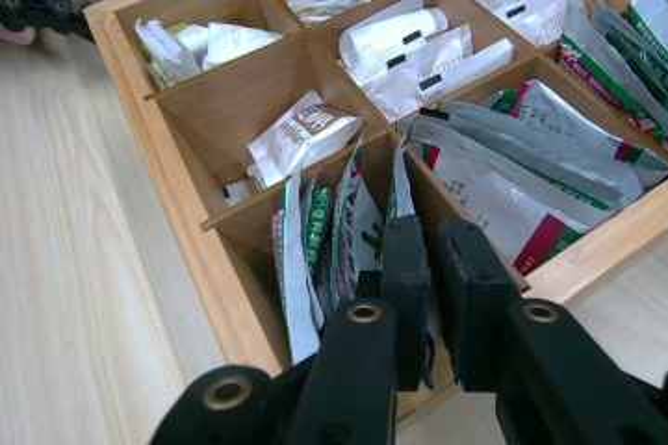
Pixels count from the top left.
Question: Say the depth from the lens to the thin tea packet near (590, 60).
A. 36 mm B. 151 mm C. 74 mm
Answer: B. 151 mm

